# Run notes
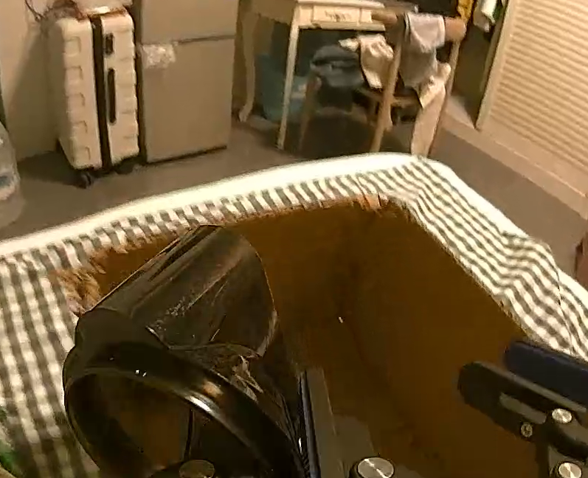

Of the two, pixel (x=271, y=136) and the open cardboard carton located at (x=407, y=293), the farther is pixel (x=271, y=136).
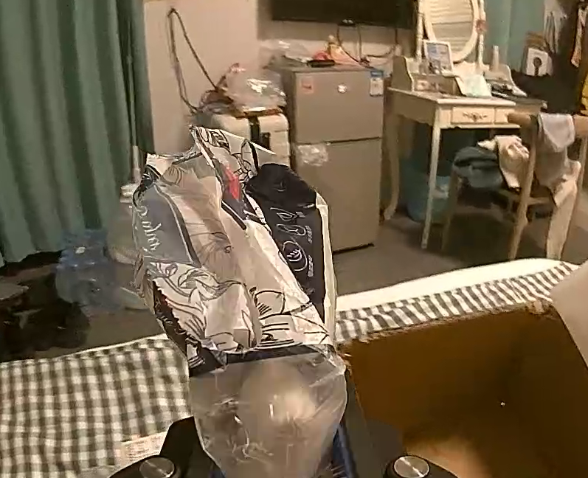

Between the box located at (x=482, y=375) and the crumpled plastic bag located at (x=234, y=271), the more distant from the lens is the box.
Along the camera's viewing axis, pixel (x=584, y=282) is 0.4 feet out.
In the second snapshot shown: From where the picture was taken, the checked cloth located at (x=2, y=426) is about 1.3 feet away.
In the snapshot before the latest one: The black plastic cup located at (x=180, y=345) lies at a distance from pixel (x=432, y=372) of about 0.9 feet.
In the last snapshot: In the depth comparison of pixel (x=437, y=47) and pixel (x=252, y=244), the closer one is pixel (x=252, y=244).
